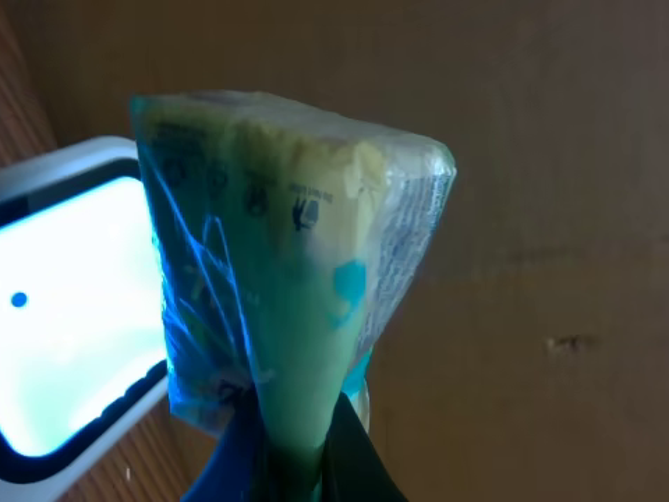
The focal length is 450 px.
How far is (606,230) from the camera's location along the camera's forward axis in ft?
0.65

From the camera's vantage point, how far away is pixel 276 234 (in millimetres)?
68

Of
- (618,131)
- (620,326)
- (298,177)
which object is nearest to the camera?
(298,177)

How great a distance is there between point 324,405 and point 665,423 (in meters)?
0.22

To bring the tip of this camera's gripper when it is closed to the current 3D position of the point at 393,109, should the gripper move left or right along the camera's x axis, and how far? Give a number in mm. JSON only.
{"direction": "right", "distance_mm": 32}

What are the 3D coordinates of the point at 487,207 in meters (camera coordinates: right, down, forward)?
(0.068, -0.020, 0.207)

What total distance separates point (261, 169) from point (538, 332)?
191 mm

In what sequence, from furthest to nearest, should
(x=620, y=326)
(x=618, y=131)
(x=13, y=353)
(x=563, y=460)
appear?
(x=563, y=460), (x=620, y=326), (x=618, y=131), (x=13, y=353)

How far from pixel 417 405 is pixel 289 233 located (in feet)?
0.66

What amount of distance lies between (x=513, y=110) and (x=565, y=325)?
10.0 centimetres

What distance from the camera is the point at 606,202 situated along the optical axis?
0.20 m

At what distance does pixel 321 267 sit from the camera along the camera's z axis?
2.66 inches

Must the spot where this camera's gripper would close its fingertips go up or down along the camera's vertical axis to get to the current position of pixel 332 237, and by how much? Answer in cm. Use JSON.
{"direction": "up", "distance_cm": 3.6}

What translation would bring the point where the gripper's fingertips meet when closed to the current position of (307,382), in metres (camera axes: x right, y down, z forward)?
(0.001, -0.013, -0.023)

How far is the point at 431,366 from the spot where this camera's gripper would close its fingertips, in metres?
0.15

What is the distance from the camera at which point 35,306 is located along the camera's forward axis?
0.380ft

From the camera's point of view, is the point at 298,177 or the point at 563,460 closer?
the point at 298,177

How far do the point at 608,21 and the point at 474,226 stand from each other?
3.66 inches

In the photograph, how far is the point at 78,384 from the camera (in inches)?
4.91

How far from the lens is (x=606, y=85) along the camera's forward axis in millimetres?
183

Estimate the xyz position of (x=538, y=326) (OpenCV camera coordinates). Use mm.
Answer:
(95, 36, 217)

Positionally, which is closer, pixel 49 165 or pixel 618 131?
pixel 49 165

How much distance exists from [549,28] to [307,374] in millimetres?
178

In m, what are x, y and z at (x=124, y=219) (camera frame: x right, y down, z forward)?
(-0.066, -0.010, 0.139)

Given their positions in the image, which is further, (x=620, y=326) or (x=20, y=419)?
(x=620, y=326)

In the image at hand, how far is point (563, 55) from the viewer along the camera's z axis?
184 millimetres

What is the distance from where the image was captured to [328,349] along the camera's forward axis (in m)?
0.07
